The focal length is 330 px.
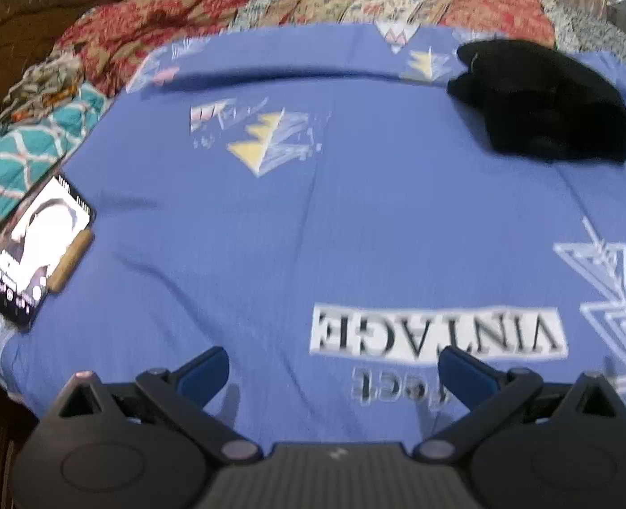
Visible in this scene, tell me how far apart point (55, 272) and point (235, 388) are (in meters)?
0.245

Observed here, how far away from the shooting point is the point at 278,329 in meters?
0.202

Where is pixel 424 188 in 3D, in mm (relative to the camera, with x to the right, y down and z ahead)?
(96, -59, 278)

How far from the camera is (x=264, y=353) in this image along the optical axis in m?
0.191

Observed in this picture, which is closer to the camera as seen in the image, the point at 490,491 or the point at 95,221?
the point at 490,491

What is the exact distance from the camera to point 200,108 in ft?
1.536

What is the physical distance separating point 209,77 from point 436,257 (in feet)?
1.704

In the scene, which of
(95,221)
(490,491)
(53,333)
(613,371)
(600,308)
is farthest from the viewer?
(95,221)

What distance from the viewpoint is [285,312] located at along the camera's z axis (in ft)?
0.694

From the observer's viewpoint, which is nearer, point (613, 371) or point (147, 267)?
point (613, 371)

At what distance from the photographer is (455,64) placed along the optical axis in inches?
17.52

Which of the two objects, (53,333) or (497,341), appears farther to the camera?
(53,333)

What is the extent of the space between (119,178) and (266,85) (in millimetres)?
271

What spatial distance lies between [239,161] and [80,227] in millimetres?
192

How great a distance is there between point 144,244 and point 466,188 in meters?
0.290

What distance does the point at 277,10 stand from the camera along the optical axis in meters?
0.573

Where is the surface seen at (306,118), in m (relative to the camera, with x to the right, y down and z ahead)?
(-0.010, -0.166, 0.385)

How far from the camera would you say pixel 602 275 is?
0.187 metres

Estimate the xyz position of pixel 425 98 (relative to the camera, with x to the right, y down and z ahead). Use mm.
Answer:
(149, -216, 407)

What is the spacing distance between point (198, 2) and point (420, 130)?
75.0cm

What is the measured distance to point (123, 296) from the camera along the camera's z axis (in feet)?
0.783

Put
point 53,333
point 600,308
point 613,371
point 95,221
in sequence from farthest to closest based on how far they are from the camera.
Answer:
point 95,221 → point 53,333 → point 600,308 → point 613,371

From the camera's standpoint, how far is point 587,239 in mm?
213
